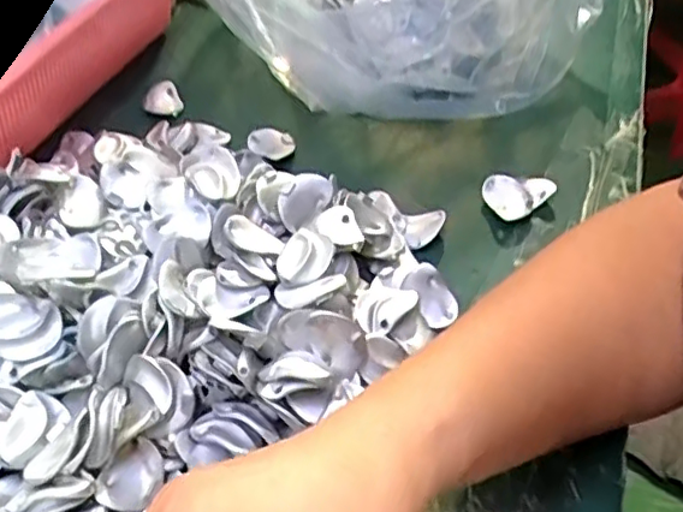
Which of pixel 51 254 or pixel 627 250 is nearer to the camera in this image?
pixel 627 250

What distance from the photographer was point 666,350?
280mm

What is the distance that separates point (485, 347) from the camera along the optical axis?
9.97 inches

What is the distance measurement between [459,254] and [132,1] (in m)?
0.291

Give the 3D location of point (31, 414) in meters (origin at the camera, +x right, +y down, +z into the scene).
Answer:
(-0.135, 0.069, 0.305)

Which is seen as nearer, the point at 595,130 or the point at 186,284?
the point at 186,284

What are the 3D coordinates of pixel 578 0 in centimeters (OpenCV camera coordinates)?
(16.8, -18.1, 49.5)

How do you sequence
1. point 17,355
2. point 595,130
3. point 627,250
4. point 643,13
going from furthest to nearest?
point 643,13
point 595,130
point 17,355
point 627,250

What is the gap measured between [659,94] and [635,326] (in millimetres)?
1381

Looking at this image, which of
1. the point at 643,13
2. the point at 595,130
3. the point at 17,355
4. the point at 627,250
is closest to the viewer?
the point at 627,250

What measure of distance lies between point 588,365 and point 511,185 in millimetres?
187

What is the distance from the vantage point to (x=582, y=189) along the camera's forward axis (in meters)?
0.435

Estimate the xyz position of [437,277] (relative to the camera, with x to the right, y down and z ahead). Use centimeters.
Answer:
(5.1, 1.1, 37.0)

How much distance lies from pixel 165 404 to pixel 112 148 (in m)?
0.170

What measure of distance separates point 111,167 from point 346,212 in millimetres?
136

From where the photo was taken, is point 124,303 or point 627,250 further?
point 124,303

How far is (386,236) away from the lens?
397mm

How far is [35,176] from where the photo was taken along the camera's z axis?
37.1 centimetres

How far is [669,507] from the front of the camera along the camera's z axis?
103.4 cm

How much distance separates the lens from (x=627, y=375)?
268 mm

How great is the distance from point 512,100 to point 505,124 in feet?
0.059

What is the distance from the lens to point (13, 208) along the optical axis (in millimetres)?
368

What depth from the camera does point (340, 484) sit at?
0.648 ft
